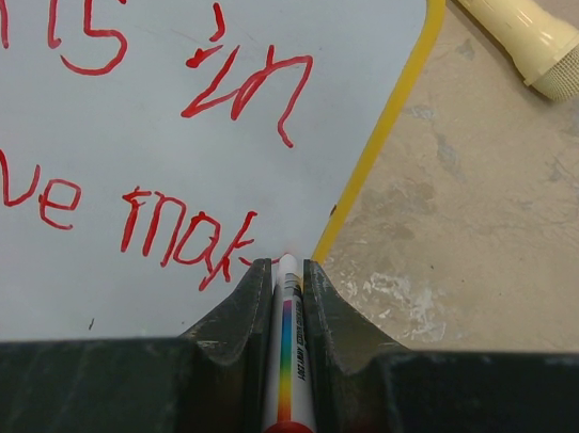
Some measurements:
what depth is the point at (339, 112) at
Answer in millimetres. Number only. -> 159
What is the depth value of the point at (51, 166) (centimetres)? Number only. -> 17.9
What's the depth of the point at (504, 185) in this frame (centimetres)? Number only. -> 32.5
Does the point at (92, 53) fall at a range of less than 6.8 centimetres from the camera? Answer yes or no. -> no
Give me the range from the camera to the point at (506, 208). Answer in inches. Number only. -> 12.7
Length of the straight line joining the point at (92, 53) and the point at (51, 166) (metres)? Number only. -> 0.055
